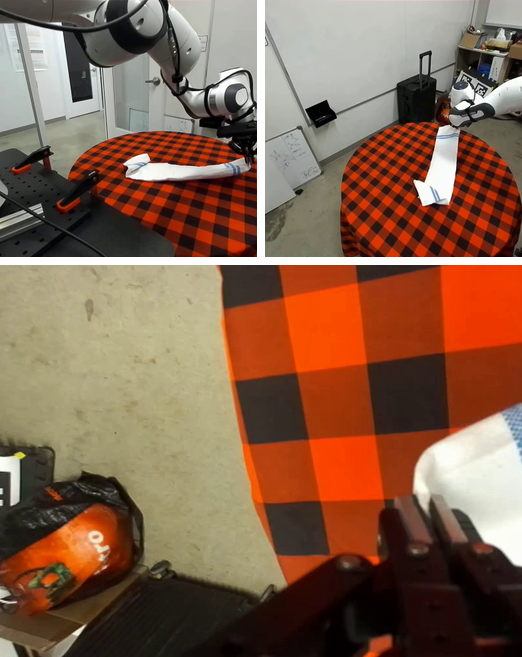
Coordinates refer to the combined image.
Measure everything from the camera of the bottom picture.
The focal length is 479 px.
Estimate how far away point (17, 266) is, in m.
1.21
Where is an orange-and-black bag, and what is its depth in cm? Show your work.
Position in the image: (75, 546)
Endpoints: (30, 499), (87, 597)
Span in the image = √((87 - 30)² + (597 - 499)²) = 113 px
Physical span ≈ 31.2 cm
Distance = focal length · physical span / span in the image = 479 · 31.2 / 113 = 132.3 cm
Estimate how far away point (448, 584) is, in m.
0.11
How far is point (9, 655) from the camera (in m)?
1.44
